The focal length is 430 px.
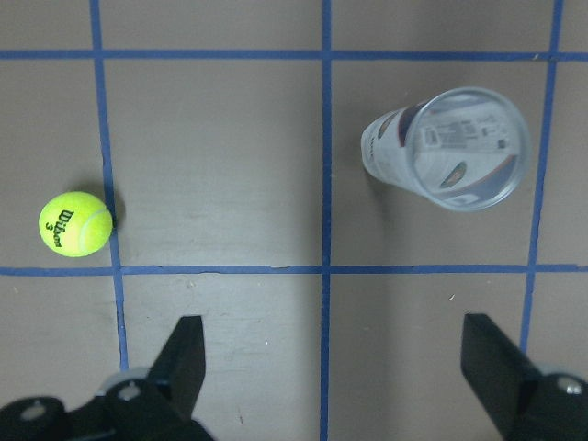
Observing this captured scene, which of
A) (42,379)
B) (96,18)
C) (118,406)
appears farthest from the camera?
(42,379)

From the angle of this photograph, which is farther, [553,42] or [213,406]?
[213,406]

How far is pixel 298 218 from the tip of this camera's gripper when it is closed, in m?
0.325

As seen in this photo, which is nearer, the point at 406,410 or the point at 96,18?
the point at 96,18

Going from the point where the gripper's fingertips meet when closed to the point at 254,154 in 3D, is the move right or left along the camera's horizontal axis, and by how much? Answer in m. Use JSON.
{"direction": "left", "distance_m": 0.062}

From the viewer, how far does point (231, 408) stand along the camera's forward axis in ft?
1.719

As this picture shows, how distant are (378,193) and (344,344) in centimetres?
18.5

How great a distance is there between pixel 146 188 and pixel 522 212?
1.383ft

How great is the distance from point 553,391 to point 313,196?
1.273 ft

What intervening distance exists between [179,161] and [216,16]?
15.4 cm

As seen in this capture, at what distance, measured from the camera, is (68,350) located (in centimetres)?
50.4

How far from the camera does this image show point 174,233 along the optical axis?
0.481 m

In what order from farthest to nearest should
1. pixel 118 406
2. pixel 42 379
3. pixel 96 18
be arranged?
pixel 42 379 → pixel 96 18 → pixel 118 406

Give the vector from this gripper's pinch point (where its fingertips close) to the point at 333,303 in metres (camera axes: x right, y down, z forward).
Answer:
(0.026, 0.060, 0.342)

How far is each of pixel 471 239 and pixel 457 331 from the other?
113mm

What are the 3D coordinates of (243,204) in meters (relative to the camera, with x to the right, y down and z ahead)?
(-0.064, -0.016, 0.477)

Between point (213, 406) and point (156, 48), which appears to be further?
point (213, 406)

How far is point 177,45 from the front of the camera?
44.3cm

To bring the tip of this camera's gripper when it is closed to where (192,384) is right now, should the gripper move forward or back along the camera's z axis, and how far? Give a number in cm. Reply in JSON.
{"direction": "back", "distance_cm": 3.1}

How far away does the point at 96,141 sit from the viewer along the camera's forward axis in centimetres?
45.9

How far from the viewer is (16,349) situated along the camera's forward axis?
50.1cm

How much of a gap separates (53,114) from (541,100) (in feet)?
1.713

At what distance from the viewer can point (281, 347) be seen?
0.510 m

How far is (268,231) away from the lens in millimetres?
483

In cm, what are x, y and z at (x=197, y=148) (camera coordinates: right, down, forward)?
(-11.3, -7.6, 46.3)

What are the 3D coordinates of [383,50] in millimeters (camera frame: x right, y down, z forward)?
(86, -177, 450)

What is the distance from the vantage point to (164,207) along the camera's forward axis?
475mm
